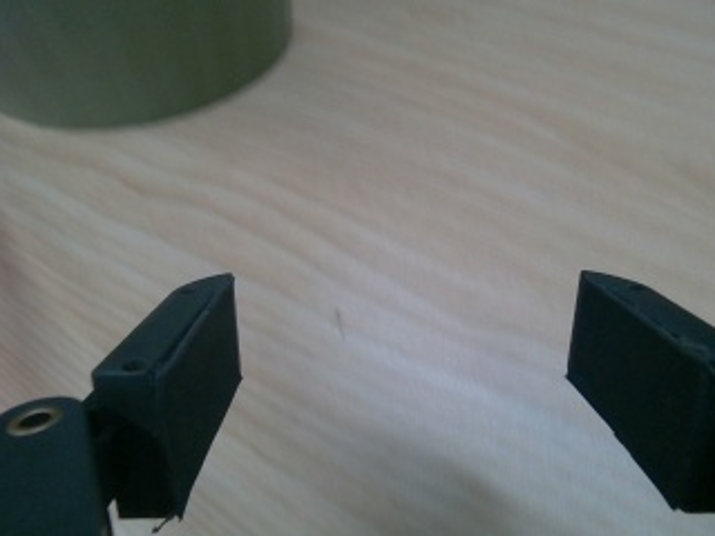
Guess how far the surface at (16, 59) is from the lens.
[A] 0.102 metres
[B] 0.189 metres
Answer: [B] 0.189 metres
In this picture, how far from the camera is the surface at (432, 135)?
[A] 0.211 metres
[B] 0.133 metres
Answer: [A] 0.211 metres
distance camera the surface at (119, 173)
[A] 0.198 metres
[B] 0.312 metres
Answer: [A] 0.198 metres
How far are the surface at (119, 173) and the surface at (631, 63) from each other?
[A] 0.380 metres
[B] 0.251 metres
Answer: [B] 0.251 metres
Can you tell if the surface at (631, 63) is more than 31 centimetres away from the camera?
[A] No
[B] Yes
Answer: [A] No
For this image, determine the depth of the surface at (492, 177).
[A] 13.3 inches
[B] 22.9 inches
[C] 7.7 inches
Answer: [C] 7.7 inches
